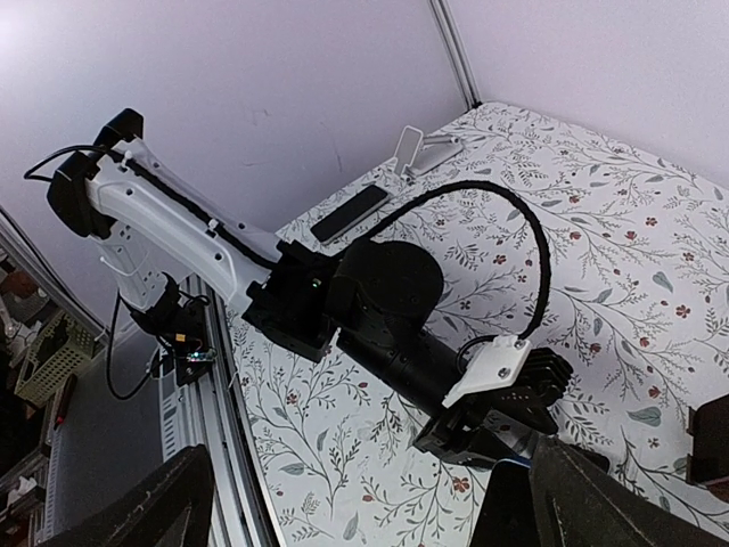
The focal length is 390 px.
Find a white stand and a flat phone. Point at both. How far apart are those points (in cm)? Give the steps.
White stand: pixel (416, 152), depth ≈ 65.3 cm
Flat phone: pixel (354, 212), depth ≈ 67.2 cm
Gap across the image ≈ 15.0 cm
Depth gap = 67.2 − 65.3 = 1.9 cm
Total distance = √(gap across the image² + depth gap²) = √(15.0² + 1.9²) = 15.1 cm
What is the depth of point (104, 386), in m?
0.650
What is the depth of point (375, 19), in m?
0.681
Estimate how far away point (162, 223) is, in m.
0.280
